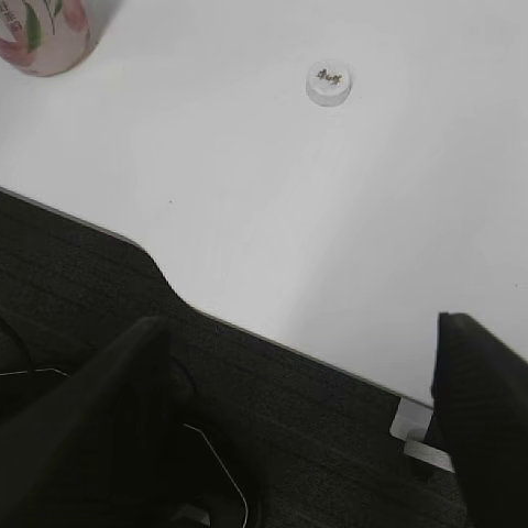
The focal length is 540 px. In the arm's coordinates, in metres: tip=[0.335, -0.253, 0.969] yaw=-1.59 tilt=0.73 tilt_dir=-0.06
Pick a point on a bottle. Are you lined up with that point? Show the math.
Bottle: pixel (39, 35)
Where the gripper would land, going straight down: (278, 405)
Error right in the image ≈ -0.151 m
Error up in the image ≈ 0.207 m
Image right, in the arm's axes = (cos(yaw), sin(yaw)) = (cos(-1.59), sin(-1.59)) = (-0.019, -1.000)
Image up, in the arm's axes = (-sin(yaw), cos(yaw)) = (1.000, -0.019)
Move = error right × image right + error up × image up = -0.151 × (-0.019, -1.000) + 0.207 × (1.000, -0.019) = (0.210, 0.147) m
Target = tip + move = (0.335, -0.253) + (0.210, 0.147) = (0.545, -0.106) m
Distance to move = √(0.210² + 0.147²) = 0.256 m
Lined up (within 0.02 m)? 0.256 ≥ 0.02, so no
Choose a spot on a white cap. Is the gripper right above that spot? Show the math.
White cap: pixel (329, 76)
Where the gripper would land, going straight down: (278, 405)
Error right in the image ≈ 0.026 m
Error up in the image ≈ 0.196 m
Image right, in the arm's axes = (cos(yaw), sin(yaw)) = (cos(-1.59), sin(-1.59)) = (-0.019, -1.000)
Image up, in the arm's axes = (-sin(yaw), cos(yaw)) = (1.000, -0.019)
Move = error right × image right + error up × image up = 0.026 × (-0.019, -1.000) + 0.196 × (1.000, -0.019) = (0.196, -0.030) m
Target = tip + move = (0.335, -0.253) + (0.196, -0.030) = (0.531, -0.283) m
Distance to move = √(0.196² + (-0.030)²) = 0.198 m
Lined up (within 0.02 m)? 0.198 ≥ 0.02, so no
